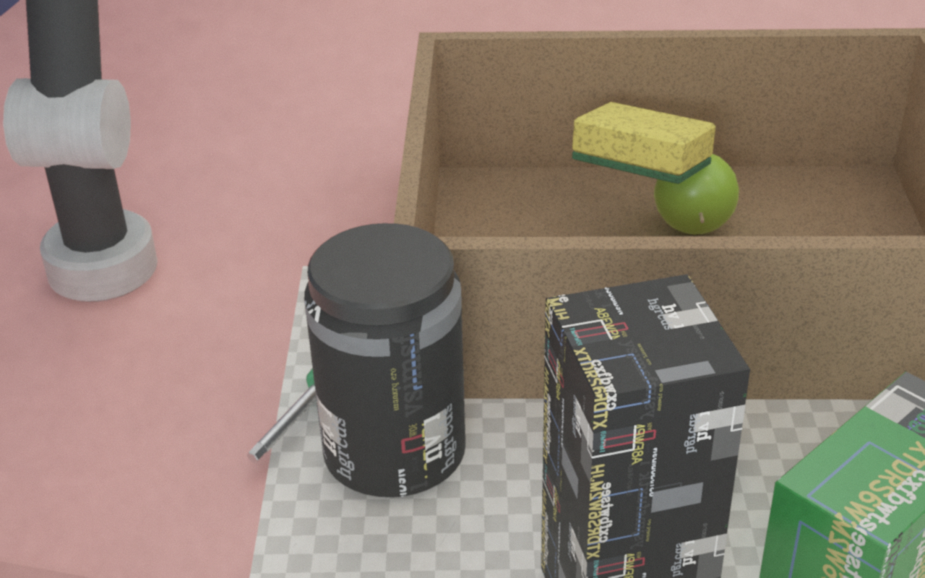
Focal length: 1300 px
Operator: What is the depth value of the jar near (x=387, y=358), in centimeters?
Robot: 71.1
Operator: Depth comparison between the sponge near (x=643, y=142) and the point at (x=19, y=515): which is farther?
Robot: sponge near (x=643, y=142)
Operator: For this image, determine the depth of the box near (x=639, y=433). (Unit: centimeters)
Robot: 58.2
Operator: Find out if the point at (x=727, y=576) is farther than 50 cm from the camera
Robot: Yes.
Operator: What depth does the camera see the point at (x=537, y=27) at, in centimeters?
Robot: 130.3
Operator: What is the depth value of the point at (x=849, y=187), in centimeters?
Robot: 104.3
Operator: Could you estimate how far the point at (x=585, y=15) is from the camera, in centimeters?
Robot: 132.2
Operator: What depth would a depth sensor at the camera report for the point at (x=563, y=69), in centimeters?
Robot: 102.6
